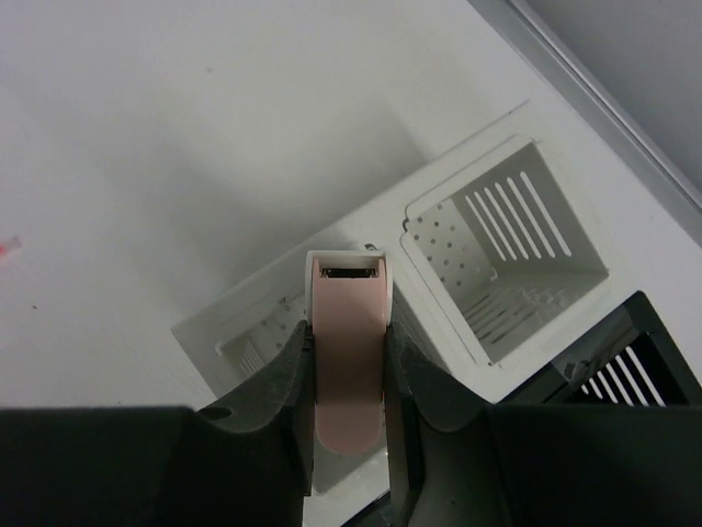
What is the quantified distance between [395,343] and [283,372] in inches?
1.41

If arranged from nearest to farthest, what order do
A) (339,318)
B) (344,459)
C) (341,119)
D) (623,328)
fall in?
(339,318), (344,459), (623,328), (341,119)

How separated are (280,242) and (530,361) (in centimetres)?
17.8

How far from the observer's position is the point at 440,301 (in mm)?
184

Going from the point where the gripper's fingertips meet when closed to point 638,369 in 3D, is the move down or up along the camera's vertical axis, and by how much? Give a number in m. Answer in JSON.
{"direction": "down", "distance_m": 0.031}

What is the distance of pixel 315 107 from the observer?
1.004 feet

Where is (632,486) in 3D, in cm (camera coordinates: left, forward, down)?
(-1.9, 3.0, 1.5)

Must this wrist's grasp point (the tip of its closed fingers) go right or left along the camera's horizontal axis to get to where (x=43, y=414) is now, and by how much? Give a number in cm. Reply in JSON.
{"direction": "left", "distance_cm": 2.3}

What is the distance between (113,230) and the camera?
0.278m

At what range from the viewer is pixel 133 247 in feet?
0.918

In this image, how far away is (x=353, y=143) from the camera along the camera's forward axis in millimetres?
311

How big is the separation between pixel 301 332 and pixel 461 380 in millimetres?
86

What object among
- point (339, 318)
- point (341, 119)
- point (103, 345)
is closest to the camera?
point (339, 318)

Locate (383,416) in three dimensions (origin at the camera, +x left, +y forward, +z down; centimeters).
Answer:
(-0.9, 13.8, 4.8)

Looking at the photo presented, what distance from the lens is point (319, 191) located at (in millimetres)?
305

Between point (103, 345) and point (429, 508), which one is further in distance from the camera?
point (103, 345)

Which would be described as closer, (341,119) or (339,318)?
(339,318)

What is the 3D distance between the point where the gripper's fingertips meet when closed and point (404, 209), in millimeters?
62

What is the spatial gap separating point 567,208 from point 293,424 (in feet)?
0.571

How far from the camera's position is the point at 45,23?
27.4 centimetres

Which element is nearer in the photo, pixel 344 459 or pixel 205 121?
pixel 344 459

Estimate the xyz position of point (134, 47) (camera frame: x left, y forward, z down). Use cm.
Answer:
(14.8, 28.4, -14.5)

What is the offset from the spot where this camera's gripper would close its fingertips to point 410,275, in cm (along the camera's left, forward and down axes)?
(-2.5, 3.3, -2.0)

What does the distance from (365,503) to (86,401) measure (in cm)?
20.0

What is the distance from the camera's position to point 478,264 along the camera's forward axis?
0.983 feet

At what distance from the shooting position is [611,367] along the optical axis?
0.230m

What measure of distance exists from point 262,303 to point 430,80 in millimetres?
238
